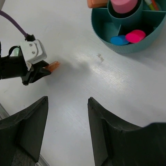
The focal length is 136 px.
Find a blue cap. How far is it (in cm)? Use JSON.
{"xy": [119, 40], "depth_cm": 24.8}
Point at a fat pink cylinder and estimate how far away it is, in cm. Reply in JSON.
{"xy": [121, 5], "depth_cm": 22.6}
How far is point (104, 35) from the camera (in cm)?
36.1
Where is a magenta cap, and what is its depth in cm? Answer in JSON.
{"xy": [135, 35], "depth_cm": 24.1}
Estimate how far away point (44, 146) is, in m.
0.46
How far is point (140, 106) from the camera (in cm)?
33.4
